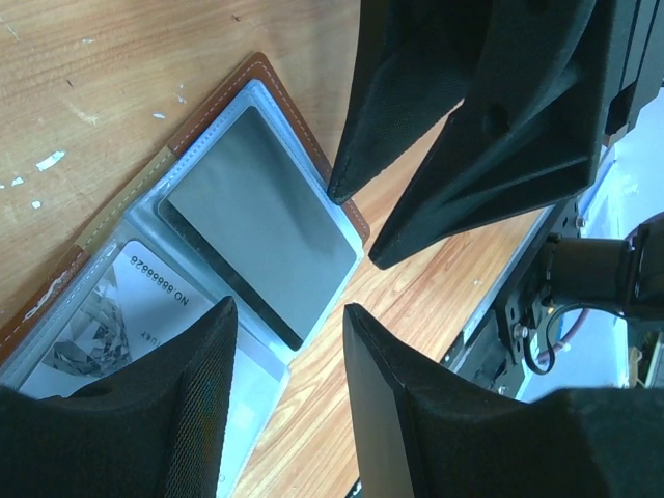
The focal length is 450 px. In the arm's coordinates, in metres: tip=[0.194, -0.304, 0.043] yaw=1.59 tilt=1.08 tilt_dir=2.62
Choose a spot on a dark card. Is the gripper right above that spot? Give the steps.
Dark card: pixel (260, 223)
Spot straight below the gripper: (248, 301)
Gap right in the image ~ 0.005 m
Gap up in the image ~ 0.029 m
Image right, in the arm's axes = (cos(yaw), sin(yaw)) = (cos(1.59), sin(1.59)) = (-0.019, 1.000)
Image up, in the arm's axes = (-sin(yaw), cos(yaw)) = (-1.000, -0.019)
Move = gap right * image right + gap up * image up = 0.005 * (-0.019, 1.000) + 0.029 * (-1.000, -0.019) = (-0.029, 0.004) m
Goal = tip + move = (0.194, -0.304) + (-0.029, 0.004) = (0.165, -0.300) m
Distance to move = sqrt((-0.029)**2 + 0.004**2) = 0.029 m
Lined up (within 0.02 m)? 0.029 >= 0.02, so no
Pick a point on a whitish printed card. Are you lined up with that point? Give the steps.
Whitish printed card: pixel (120, 316)
Spot straight below the gripper: (248, 301)
Gap right in the image ~ -0.049 m
Gap up in the image ~ -0.001 m
Image right, in the arm's axes = (cos(yaw), sin(yaw)) = (cos(1.59), sin(1.59)) = (-0.019, 1.000)
Image up, in the arm's axes = (-sin(yaw), cos(yaw)) = (-1.000, -0.019)
Move = gap right * image right + gap up * image up = -0.049 * (-0.019, 1.000) + (-0.001) * (-1.000, -0.019) = (0.002, -0.049) m
Goal = tip + move = (0.194, -0.304) + (0.002, -0.049) = (0.196, -0.353) m
Distance to move = sqrt(0.002**2 + (-0.049)**2) = 0.049 m
Lined up (within 0.02 m)? 0.049 >= 0.02, so no
